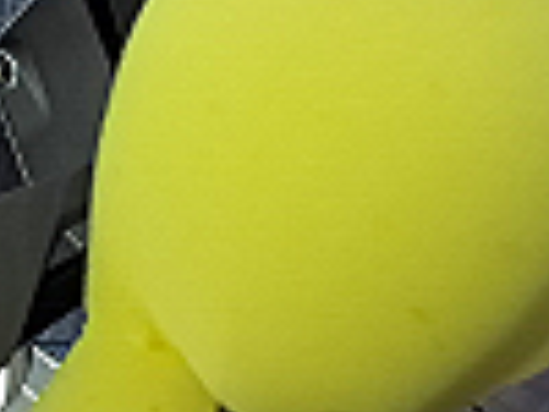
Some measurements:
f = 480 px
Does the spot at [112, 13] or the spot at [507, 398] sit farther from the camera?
The spot at [507, 398].
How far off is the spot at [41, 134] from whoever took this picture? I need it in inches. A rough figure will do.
26 inches.
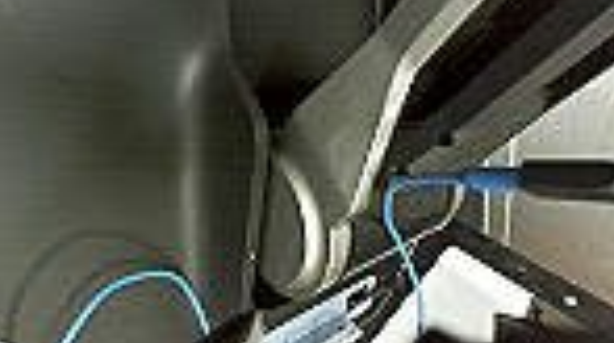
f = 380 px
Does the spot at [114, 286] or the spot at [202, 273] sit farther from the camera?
The spot at [202, 273].
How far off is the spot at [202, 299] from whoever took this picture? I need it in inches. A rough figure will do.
12 inches.
